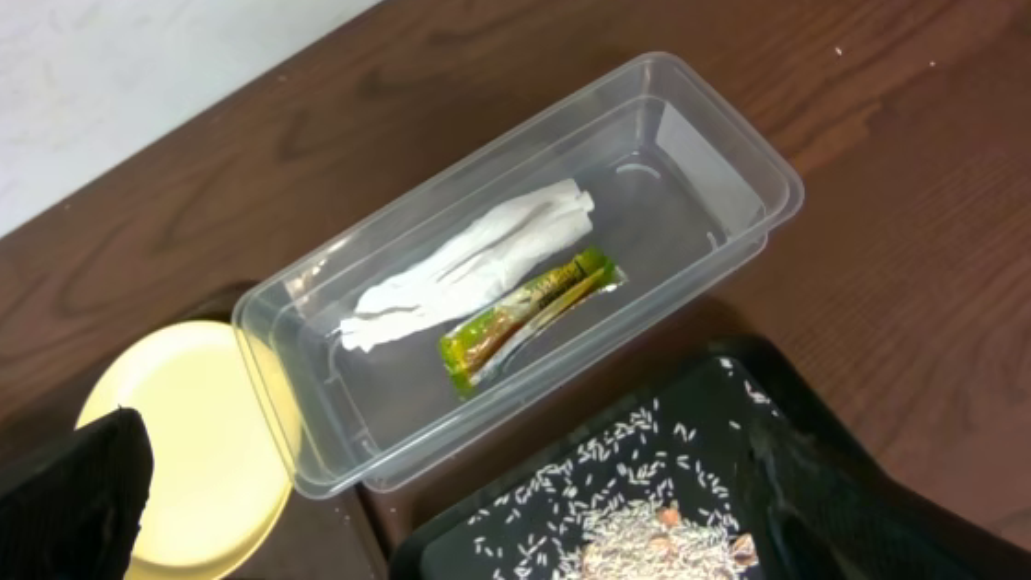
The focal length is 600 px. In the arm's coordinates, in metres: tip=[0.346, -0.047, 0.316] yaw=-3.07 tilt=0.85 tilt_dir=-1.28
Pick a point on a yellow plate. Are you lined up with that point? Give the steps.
Yellow plate: at (177, 378)
Spot straight below the gripper: (556, 488)
Offset right in the picture ≈ -0.288 m
Offset up in the picture ≈ 0.078 m
Picture right, in the arm's axes = (cos(yaw), sin(yaw)) = (cos(-3.07), sin(-3.07)) = (-0.997, -0.072)
Picture up, in the arm's axes = (-sin(yaw), cos(yaw)) = (0.072, -0.997)
Move = offset right · picture right + offset up · picture up = -0.288 · (-0.997, -0.072) + 0.078 · (0.072, -0.997) = (0.293, -0.057) m
Goal = tip + move = (0.346, -0.047) + (0.293, -0.057) = (0.639, -0.104) m
Distance to move = √(0.293² + (-0.057)²) = 0.298 m
Lined up (within 0.02 m)? 0.298 ≥ 0.02, so no
